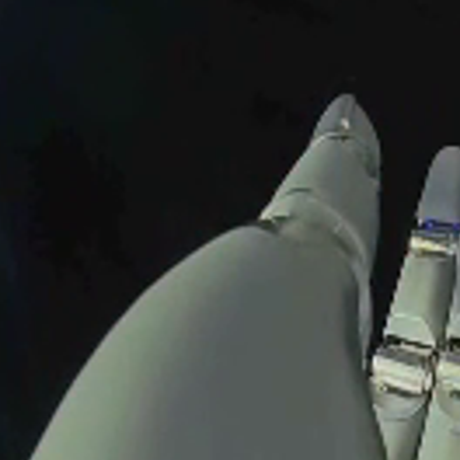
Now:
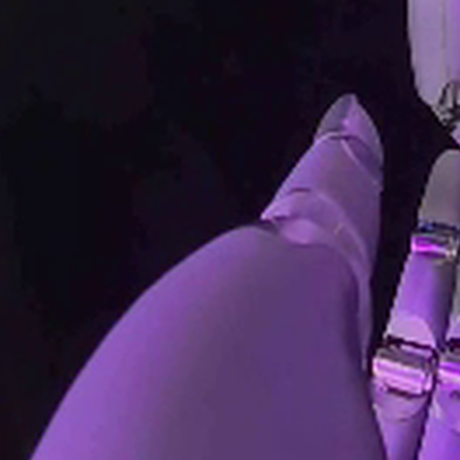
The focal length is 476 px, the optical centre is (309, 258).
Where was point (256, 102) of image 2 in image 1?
[278, 102]
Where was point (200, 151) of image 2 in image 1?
[223, 152]
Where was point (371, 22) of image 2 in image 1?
[392, 19]
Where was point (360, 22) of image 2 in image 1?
[382, 19]
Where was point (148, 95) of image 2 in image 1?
[169, 97]
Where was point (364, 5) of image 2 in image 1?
[385, 2]
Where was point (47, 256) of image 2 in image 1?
[70, 258]
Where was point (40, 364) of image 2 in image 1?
[64, 365]
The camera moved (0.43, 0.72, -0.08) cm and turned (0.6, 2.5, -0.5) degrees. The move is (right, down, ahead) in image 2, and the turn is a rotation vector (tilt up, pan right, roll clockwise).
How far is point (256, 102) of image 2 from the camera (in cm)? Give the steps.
Same point in image 1: (278, 102)
Lens distortion: too large to triangulate
Depth by eye ~ 69.1 cm
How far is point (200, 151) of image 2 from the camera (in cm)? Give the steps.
Same point in image 1: (223, 152)
Lens distortion: too large to triangulate
Depth by eye ~ 68.3 cm
